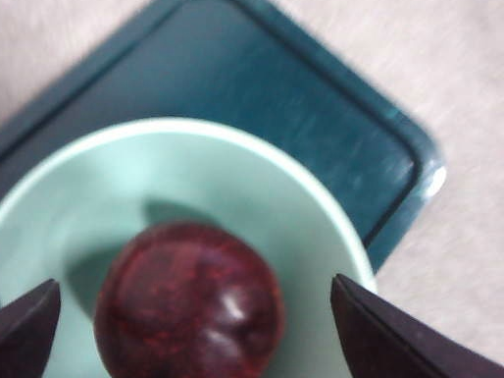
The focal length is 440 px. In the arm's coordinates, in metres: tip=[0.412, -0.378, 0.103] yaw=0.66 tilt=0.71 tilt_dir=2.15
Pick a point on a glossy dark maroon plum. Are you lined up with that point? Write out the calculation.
Glossy dark maroon plum: pixel (188, 316)
Going straight down, the gripper lands at: (198, 293)
Offset right in the image: about -0.003 m
Offset up in the image: about -0.007 m
Image right, in the arm's axes = (cos(yaw), sin(yaw)) = (cos(0.66), sin(0.66)) = (0.790, 0.613)
Image up, in the arm's axes = (-sin(yaw), cos(yaw)) = (-0.613, 0.790)
Move = offset right * image right + offset up * image up = -0.003 * (0.790, 0.613) + (-0.007) * (-0.613, 0.790) = (0.002, -0.007) m
Target = tip + move = (0.412, -0.378) + (0.002, -0.007) = (0.414, -0.385) m
Length of the move = sqrt(0.002^2 + (-0.007)^2) = 0.007 m
Lined up (within 0.02 m)? 0.007 < 0.02, so yes
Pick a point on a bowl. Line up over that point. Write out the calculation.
Bowl: pixel (127, 177)
Going straight down, the gripper lands at: (198, 293)
Offset right in the image: about -0.025 m
Offset up in the image: about 0.047 m
Image right, in the arm's axes = (cos(yaw), sin(yaw)) = (cos(0.66), sin(0.66)) = (0.790, 0.613)
Image up, in the arm's axes = (-sin(yaw), cos(yaw)) = (-0.613, 0.790)
Move = offset right * image right + offset up * image up = -0.025 * (0.790, 0.613) + 0.047 * (-0.613, 0.790) = (-0.049, 0.022) m
Target = tip + move = (0.412, -0.378) + (-0.049, 0.022) = (0.363, -0.356) m
Length of the move = sqrt((-0.049)^2 + 0.022^2) = 0.054 m
Already lined up (within 0.02 m)? 0.054 >= 0.02, so no
